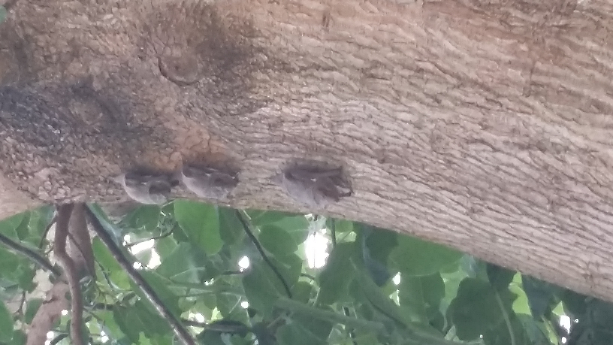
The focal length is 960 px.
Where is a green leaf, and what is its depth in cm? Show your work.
Pixel: (422, 256)
Edge pixels: (390, 255), (460, 257)
Apparent size = sqrt((460 - 390)**2 + (257 - 255)**2) = 70 px
Real size ~ 6.3 cm
Depth = focal length * real size / apparent size = 960 * 6.3 / 70 = 86.4 cm
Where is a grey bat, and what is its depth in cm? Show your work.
Pixel: (314, 185)
Edge pixels: (272, 179), (352, 190)
Apparent size = sqrt((352 - 272)**2 + (190 - 179)**2) = 81 px
Real size ~ 5.7 cm
Depth = focal length * real size / apparent size = 960 * 5.7 / 81 = 67.6 cm
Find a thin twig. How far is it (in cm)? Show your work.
Pixel: (263, 252)
Edge pixels: (236, 210), (291, 298)
Apparent size = sqrt((291 - 236)**2 + (298 - 210)**2) = 104 px
Real size ~ 10.3 cm
Depth = focal length * real size / apparent size = 960 * 10.3 / 104 = 95.1 cm
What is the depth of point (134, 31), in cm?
66.7
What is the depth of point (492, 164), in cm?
64.9
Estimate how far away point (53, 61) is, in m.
0.68
